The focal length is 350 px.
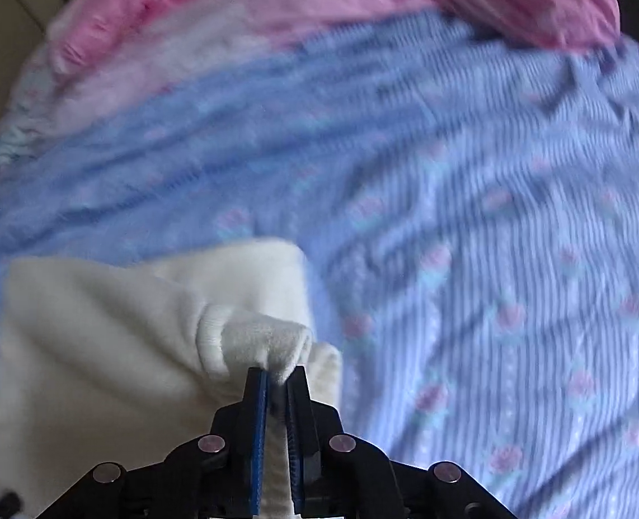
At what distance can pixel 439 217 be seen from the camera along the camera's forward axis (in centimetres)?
22.5

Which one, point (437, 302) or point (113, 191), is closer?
point (437, 302)

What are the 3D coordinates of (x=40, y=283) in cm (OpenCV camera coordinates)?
(-21.2, 1.5, 19.8)

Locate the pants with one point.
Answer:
(102,344)

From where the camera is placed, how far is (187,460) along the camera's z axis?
60mm

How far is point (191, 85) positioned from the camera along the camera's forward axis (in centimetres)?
34.3

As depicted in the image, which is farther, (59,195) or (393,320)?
(59,195)

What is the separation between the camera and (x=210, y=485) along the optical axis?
0.059 metres

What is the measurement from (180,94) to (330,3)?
20.5 cm

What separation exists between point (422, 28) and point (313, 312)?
337 millimetres

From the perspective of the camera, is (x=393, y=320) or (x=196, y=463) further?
(x=393, y=320)

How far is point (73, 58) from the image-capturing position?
0.384 meters

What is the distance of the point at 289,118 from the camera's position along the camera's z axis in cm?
27.0

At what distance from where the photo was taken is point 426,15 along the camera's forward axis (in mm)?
317

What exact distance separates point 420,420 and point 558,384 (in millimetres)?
91

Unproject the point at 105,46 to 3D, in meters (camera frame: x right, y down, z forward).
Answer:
(-0.332, -0.362, 0.401)

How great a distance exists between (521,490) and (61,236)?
47.4cm

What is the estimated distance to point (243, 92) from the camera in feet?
1.081
